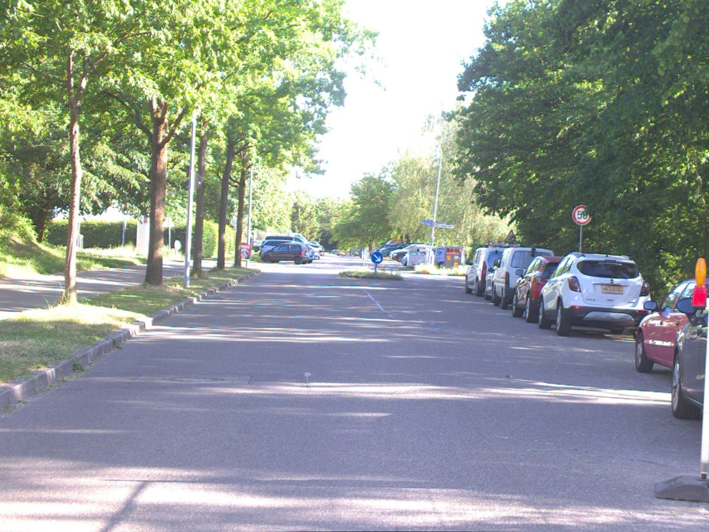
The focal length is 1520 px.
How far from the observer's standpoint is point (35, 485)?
980 cm

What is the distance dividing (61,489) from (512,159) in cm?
4313

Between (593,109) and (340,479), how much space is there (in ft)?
114

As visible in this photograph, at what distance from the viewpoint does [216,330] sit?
85.9ft

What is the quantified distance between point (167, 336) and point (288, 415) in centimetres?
1116

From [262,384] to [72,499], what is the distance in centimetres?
746

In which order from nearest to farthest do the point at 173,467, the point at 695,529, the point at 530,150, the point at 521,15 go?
1. the point at 695,529
2. the point at 173,467
3. the point at 521,15
4. the point at 530,150

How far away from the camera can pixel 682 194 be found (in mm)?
32575

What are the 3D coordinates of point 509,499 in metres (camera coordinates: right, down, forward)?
(0.96, 1.43, 9.36)

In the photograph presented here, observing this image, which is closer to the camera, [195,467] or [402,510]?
[402,510]

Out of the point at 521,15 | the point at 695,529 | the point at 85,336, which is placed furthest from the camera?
the point at 521,15

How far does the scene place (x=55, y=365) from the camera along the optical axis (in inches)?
665

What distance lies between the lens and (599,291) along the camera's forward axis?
29111 millimetres

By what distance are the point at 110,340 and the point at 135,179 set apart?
130ft

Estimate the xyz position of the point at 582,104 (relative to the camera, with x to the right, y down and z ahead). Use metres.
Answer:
(6.59, -4.63, 43.74)

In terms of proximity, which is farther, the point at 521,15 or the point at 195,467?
the point at 521,15

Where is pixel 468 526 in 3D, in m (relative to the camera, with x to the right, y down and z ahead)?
(0.64, 1.45, 8.50)

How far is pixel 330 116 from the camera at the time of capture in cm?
6494

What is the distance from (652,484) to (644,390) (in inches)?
302

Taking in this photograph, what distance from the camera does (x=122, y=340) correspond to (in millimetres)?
21711

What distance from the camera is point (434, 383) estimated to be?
56.0 ft

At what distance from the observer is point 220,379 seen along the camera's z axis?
1715 cm
